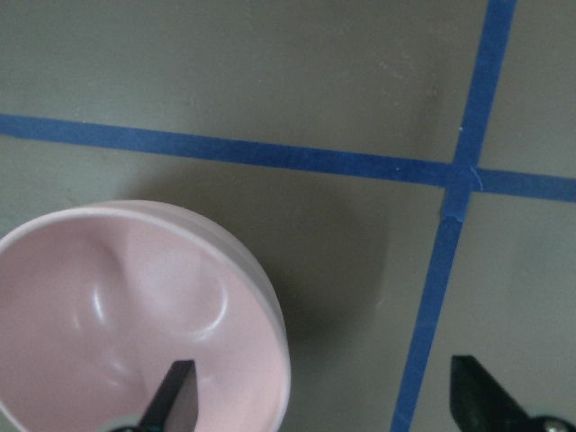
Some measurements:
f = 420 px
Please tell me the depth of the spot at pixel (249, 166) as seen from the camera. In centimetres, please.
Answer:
18 centimetres
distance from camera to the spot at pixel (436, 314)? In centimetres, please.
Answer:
19 centimetres
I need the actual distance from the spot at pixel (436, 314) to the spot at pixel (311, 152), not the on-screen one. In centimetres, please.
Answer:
9 centimetres
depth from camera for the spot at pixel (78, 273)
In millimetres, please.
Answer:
186 millimetres
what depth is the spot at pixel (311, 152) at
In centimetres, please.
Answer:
17 centimetres
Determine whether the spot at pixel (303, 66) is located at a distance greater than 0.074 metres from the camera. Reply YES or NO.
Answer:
YES
